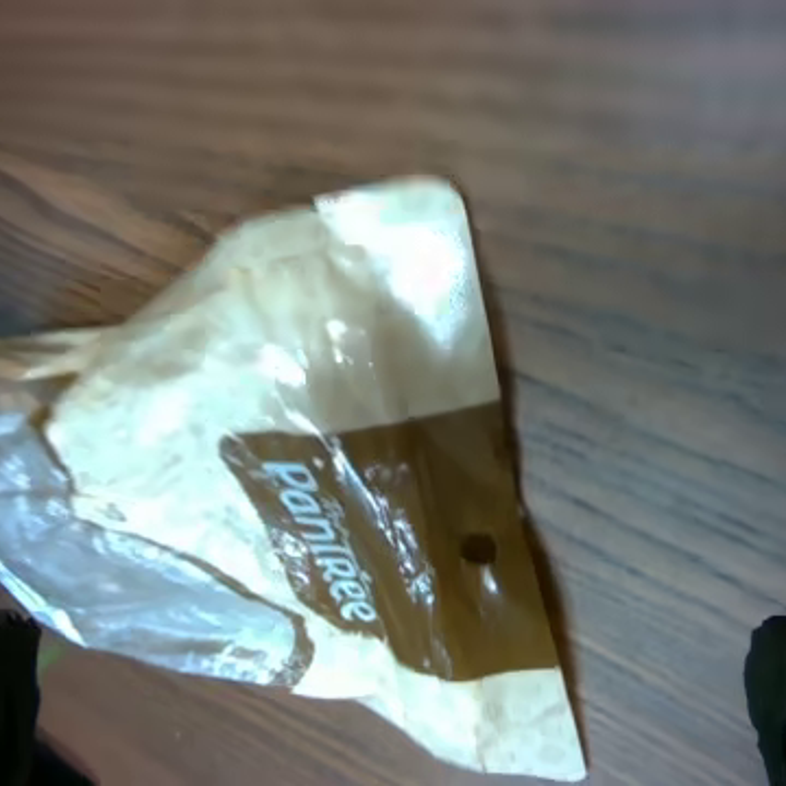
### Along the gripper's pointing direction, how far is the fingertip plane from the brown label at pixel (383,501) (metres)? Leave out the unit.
0.054

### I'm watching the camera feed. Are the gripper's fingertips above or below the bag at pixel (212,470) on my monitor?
below

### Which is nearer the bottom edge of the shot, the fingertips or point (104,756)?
point (104,756)

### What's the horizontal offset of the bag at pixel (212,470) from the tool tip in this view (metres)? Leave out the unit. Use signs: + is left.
0.045

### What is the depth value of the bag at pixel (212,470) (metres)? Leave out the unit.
0.161

